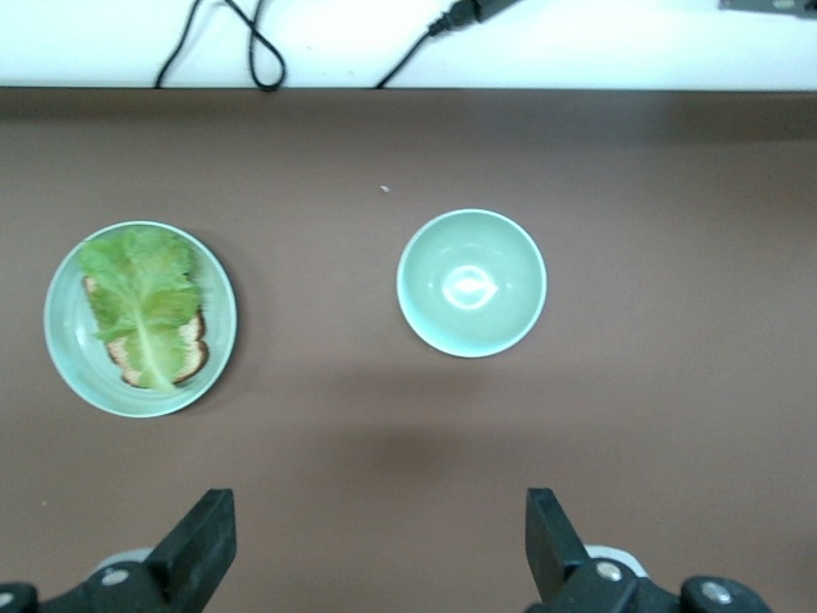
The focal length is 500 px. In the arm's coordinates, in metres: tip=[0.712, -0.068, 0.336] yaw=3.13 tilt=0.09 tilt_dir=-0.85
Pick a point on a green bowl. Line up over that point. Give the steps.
Green bowl: at (472, 277)
Going straight down, the gripper lands at: (422, 364)
Error right in the image ≈ 0.052 m
Error up in the image ≈ 0.087 m
Image right, in the arm's axes = (cos(yaw), sin(yaw)) = (cos(3.13), sin(3.13)) = (-1.000, 0.012)
Image up, in the arm's axes = (-sin(yaw), cos(yaw)) = (-0.012, -1.000)
Move = error right × image right + error up × image up = 0.052 × (-1.000, 0.012) + 0.087 × (-0.012, -1.000) = (-0.053, -0.086) m
Target = tip + move = (0.712, -0.068) + (-0.053, -0.086) = (0.659, -0.154) m
Length of the move = √((-0.053)² + (-0.086)²) = 0.101 m
Lined up before the move (within 0.02 m)? 0.101 ≥ 0.02, so no
